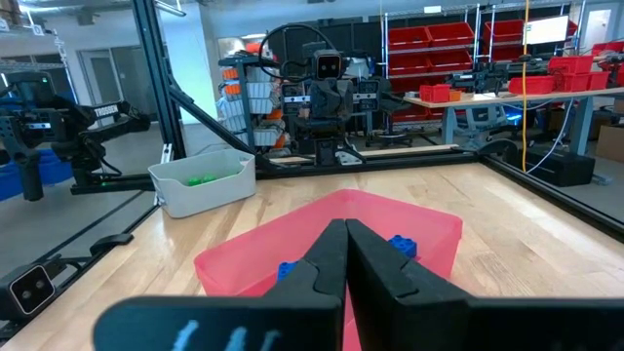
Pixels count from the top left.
Given point 288,261 and point 469,54, return the one farther from the camera.
[A] point 469,54 [B] point 288,261
Answer: [A] point 469,54
Work out whether point 102,82 or point 241,236 is the more distant one.
[A] point 102,82 [B] point 241,236
Answer: [A] point 102,82
Depth estimate for point 283,235, please.
[A] 80 centimeters [B] 40 centimeters
Answer: [B] 40 centimeters
